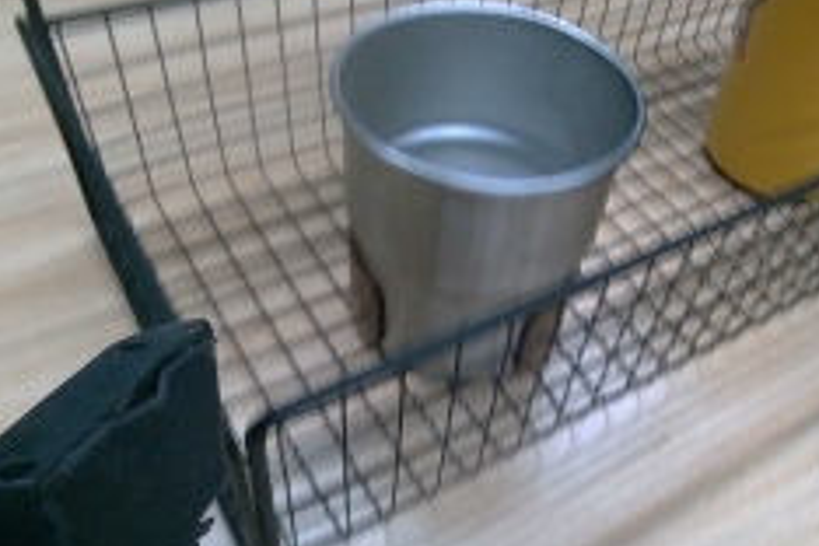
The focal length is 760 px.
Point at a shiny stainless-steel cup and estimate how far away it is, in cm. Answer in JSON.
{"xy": [488, 99], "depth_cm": 23.4}
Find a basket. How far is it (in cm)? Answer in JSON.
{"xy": [309, 397], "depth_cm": 13.2}
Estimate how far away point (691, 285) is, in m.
0.271
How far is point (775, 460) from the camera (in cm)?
22.9
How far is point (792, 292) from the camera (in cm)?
27.3
